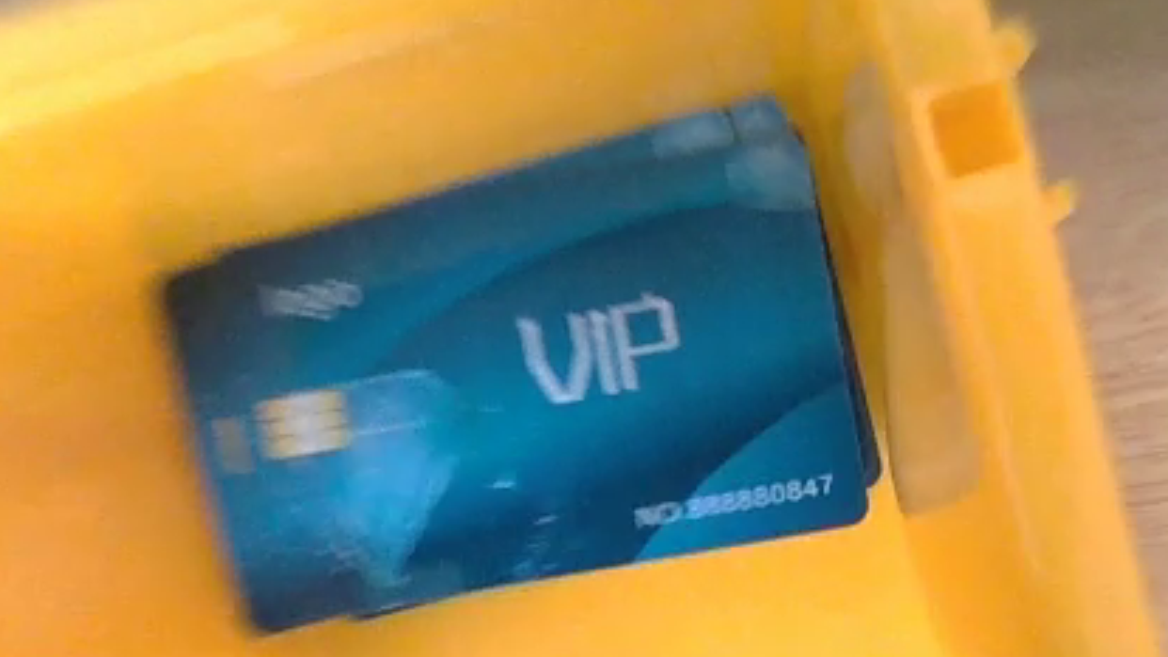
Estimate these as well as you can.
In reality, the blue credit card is 54 mm wide.
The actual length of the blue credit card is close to 89 mm.
